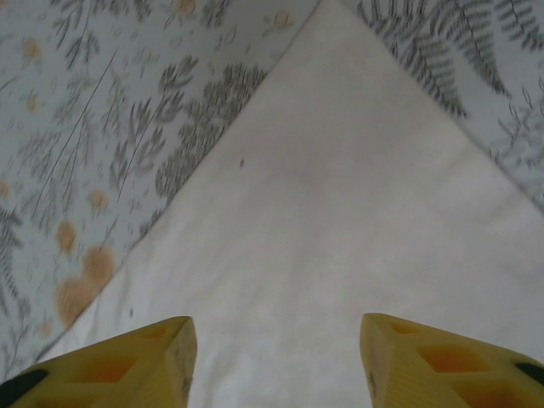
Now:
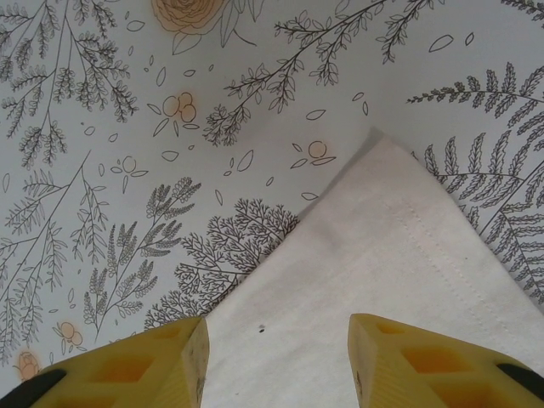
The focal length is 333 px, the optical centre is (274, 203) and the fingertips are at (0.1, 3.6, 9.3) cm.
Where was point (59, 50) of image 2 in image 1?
out of view
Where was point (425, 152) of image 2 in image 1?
[357, 6]
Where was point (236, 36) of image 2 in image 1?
out of view
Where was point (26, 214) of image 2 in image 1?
[68, 108]
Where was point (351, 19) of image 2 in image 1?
out of view
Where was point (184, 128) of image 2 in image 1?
[186, 19]
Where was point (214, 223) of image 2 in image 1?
[208, 87]
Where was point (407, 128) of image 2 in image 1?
out of view
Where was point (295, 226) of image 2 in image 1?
[266, 79]
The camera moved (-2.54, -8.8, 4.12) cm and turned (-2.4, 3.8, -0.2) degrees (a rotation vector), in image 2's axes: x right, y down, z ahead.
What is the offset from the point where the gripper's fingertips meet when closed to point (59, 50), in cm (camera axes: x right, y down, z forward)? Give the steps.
Same point in image 1: out of view, so can't triangulate
Depth by eye ≈ 16.9 cm
Right of the camera ≈ -11.1 cm
Down from the camera ≈ -7.9 cm
Offset = (right, down, depth) − fingertips = (-11.1, -7.9, 16.9) − (0.1, 3.6, 9.3) = (-11.2, -11.5, 7.6) cm
Is that point where the fingertips would close? no
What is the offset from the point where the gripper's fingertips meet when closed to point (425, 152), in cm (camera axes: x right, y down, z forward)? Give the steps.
Same point in image 1: (357, 6)
Lens distortion: small
Corrected for the turn = (357, 6) rotated by (2.4, -3.8, 0.2) degrees = (336, -10)
Shift in y = -10 − 152 = -162 px
Pixels from centre = -10 − 203 = -213 px
Depth = (focal length × move down − pixels from centre × move ahead) / shift = (333 × (-8.8) − (-213) × 4.12) / (-162) = (-2930.4 − (-877.56)) / (-162) = -2052.84 / (-162) = 12.7 cm
Right of the camera = (x − centre x) × depth / focal length = (425 − 274) × 12.7 / 333 = 5.8 cm
Down from the camera = (y − centre y) × depth / focal length = (152 − 203) × 12.7 / 333 = -1.9 cm
Offset = (right, down, depth) − fingertips = (5.8, -1.9, 12.7) − (0.1, 3.6, 9.3) = (5.7, -5.5, 3.4) cm
Is that point where the fingertips would close? no
